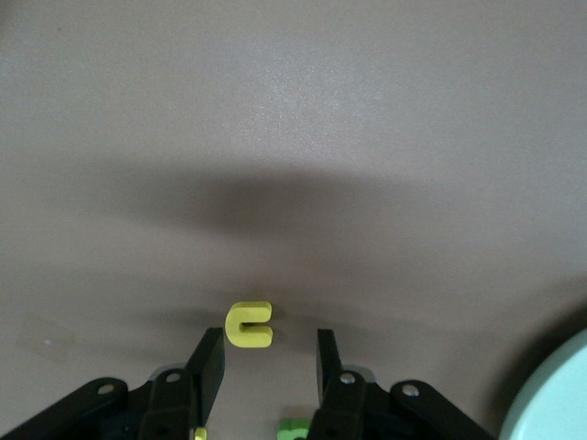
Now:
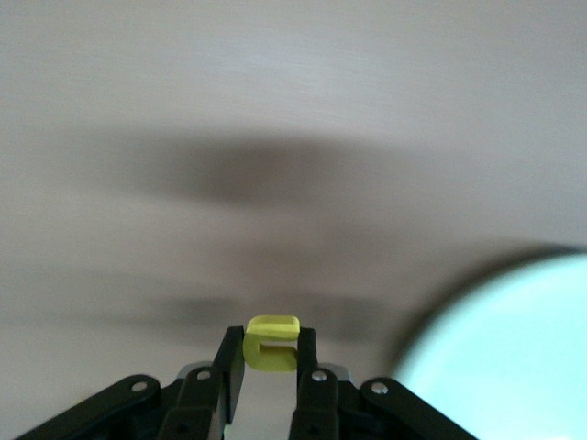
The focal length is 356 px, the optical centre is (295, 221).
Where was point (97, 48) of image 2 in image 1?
[248, 72]
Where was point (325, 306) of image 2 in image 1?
[436, 332]
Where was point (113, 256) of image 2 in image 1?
[232, 271]
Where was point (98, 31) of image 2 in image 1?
[251, 57]
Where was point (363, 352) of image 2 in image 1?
[469, 382]
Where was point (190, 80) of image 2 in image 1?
[331, 105]
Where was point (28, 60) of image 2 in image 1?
[183, 82]
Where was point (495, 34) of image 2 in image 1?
out of view
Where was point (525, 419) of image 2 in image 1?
out of view
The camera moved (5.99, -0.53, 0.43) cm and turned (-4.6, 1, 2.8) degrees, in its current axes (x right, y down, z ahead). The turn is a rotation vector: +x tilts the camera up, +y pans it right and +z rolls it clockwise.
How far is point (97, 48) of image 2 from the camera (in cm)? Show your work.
Match in image 1: (248, 72)
Lens distortion: small
Corrected for the turn = (248, 72) rotated by (4.6, -1, -2.8) degrees = (232, 39)
Parallax in x = 232 - 97 = 135 px
Pixels from centre = 232 - 295 = -63 px
Depth = (focal length * move right - pixels from centre * move ahead) / parallax = (356 * 5.99 - (-63) * 0.43) / 135 = (2132.44 - (-27.09)) / 135 = 2159.53 / 135 = 16.0 cm
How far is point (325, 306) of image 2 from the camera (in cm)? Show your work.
Match in image 1: (436, 332)
Lens distortion: small
Corrected for the turn = (436, 332) rotated by (4.6, -1, -2.8) degrees = (430, 294)
Parallax in x = 430 - 325 = 105 px
Pixels from centre = 430 - 295 = 135 px
Depth = (focal length * move right - pixels from centre * move ahead) / parallax = (356 * 5.99 - 135 * 0.43) / 105 = (2132.44 - 58.05) / 105 = 2074.39 / 105 = 19.8 cm
